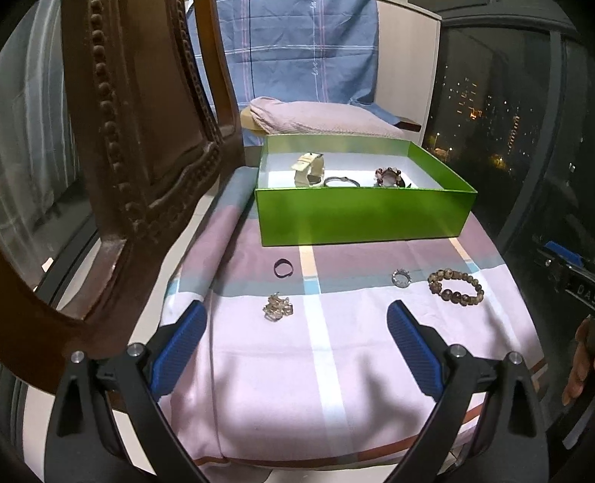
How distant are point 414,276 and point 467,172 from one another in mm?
943

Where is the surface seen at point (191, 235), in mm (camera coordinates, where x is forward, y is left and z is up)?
(200, 98, 6)

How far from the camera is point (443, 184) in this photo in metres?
0.298

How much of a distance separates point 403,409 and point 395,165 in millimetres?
405

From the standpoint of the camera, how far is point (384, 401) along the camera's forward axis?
0.437ft

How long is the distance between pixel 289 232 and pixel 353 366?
0.149 m

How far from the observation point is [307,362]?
0.161 metres

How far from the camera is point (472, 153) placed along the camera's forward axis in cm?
77.0

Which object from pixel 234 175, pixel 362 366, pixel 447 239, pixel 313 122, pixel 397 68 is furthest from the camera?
pixel 397 68

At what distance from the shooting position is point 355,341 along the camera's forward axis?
0.174 m

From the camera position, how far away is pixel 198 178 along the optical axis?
0.214 metres

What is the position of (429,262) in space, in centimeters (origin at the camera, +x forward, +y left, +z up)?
(24.2, -15.5, -2.6)

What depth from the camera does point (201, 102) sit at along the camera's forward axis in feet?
0.710

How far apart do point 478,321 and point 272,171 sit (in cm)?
38.7

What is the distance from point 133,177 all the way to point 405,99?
49.67 inches

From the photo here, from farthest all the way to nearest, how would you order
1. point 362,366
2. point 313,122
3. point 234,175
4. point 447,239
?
point 313,122
point 234,175
point 447,239
point 362,366

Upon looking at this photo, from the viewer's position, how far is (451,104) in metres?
0.833

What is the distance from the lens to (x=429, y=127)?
3.398ft

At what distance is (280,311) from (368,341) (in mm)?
79

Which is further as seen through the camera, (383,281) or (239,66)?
(239,66)

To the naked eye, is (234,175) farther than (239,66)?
No

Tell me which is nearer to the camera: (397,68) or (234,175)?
(234,175)

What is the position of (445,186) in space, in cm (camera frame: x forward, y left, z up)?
(29.5, -22.3, 8.1)
